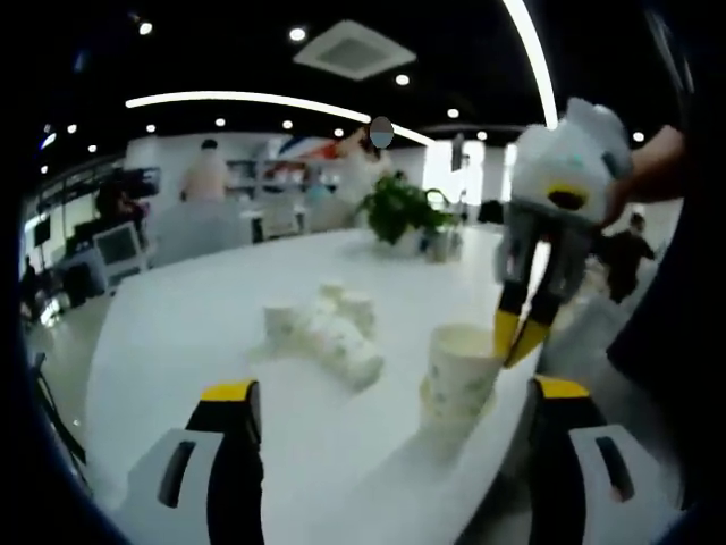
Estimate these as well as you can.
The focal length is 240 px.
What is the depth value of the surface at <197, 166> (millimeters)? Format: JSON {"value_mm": 1592}
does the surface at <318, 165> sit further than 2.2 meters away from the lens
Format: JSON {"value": true}
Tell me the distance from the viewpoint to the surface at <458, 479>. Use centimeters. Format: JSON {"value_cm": 17.0}
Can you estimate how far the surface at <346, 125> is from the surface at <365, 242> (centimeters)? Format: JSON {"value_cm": 557.4}
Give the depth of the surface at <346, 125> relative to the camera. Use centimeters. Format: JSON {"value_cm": 520.0}
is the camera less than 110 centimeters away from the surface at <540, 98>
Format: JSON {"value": false}
